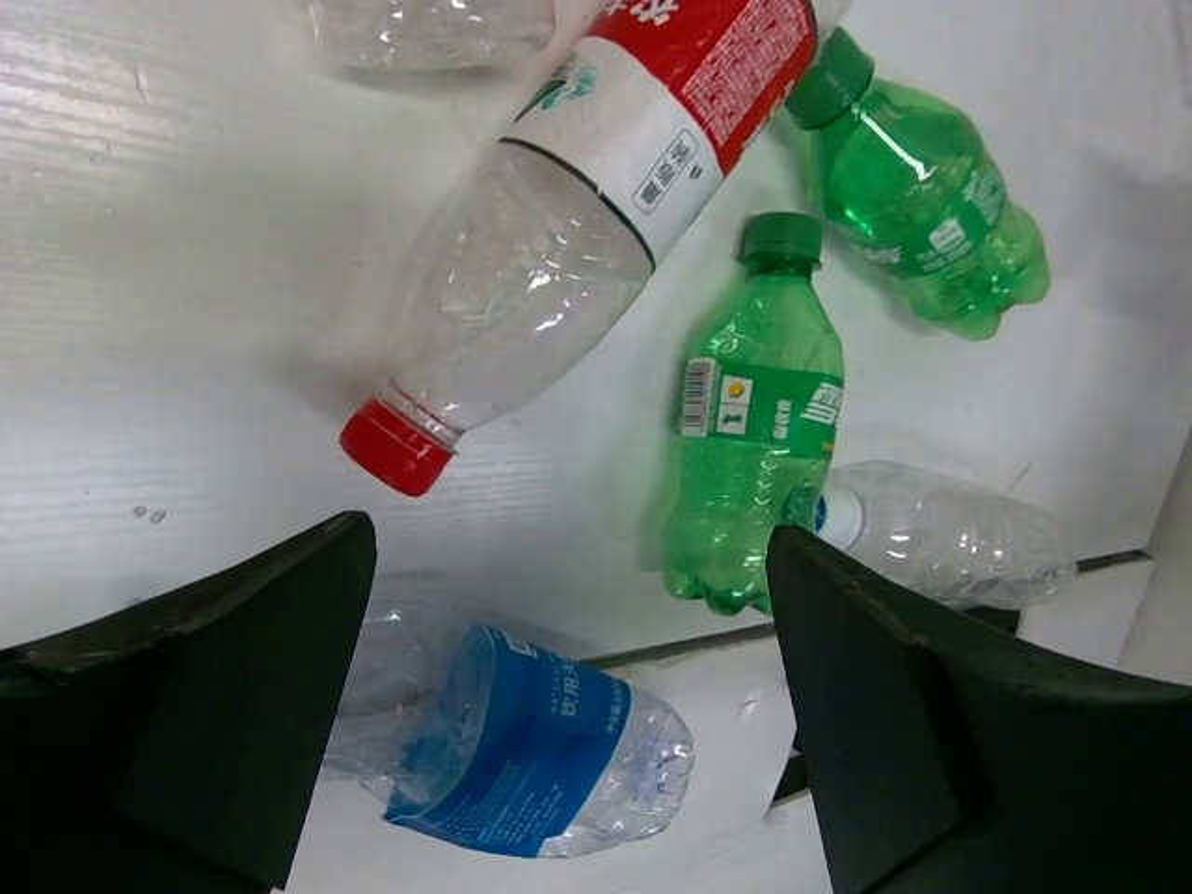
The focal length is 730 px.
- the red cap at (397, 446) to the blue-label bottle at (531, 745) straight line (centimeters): 12.1
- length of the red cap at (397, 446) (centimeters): 3.0
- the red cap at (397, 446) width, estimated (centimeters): 1.9
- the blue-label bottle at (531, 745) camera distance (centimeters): 26.0
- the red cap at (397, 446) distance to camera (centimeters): 21.3
